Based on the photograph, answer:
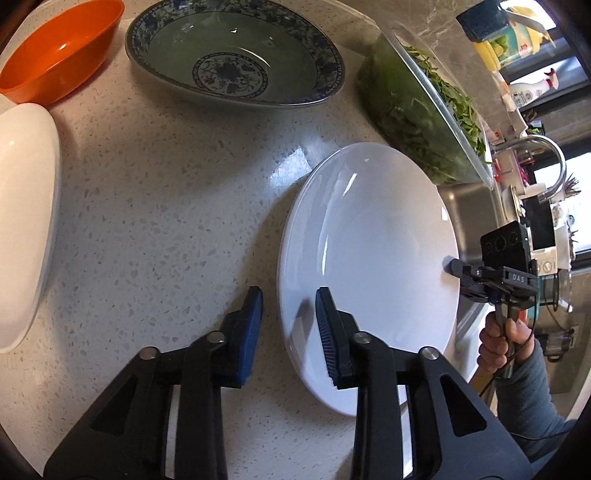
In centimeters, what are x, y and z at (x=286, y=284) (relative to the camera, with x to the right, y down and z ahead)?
(0.0, 2.2, 11.8)

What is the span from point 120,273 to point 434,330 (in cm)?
26.4

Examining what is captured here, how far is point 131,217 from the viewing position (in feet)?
0.357

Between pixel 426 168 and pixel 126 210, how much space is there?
0.340 m

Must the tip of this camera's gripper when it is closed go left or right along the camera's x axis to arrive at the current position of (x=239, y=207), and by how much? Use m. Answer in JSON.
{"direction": "left", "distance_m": 0.030}

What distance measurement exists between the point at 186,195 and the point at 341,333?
0.114m

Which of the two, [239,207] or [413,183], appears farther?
[413,183]

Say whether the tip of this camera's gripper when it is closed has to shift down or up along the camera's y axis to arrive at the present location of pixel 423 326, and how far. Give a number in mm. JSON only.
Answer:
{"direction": "down", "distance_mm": 46}

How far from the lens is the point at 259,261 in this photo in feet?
0.470

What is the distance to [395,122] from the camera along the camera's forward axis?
0.779ft

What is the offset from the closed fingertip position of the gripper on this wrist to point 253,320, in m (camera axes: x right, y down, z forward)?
(-0.014, -0.002, -0.039)

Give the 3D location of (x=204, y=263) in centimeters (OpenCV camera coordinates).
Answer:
(-4.8, 1.2, 12.7)

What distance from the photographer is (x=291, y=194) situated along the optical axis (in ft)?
0.537

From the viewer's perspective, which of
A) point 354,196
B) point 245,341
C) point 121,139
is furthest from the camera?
point 354,196

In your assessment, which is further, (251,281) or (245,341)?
(251,281)

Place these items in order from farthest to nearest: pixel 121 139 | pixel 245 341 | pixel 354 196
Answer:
1. pixel 354 196
2. pixel 121 139
3. pixel 245 341

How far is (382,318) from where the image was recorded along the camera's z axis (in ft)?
0.539

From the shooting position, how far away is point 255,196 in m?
0.149

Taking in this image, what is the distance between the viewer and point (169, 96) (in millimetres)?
126

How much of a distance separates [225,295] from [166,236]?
0.163ft

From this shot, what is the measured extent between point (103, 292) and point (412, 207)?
0.860 ft

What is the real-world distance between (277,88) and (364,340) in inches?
7.81

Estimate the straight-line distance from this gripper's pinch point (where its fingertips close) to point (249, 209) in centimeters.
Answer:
6.3

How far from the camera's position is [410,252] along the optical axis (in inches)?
7.81

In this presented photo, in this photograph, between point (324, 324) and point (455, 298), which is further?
point (455, 298)

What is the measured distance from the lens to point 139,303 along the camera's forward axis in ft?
0.342

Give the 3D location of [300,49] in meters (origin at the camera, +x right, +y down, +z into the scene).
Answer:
(0.015, -0.203, 0.173)
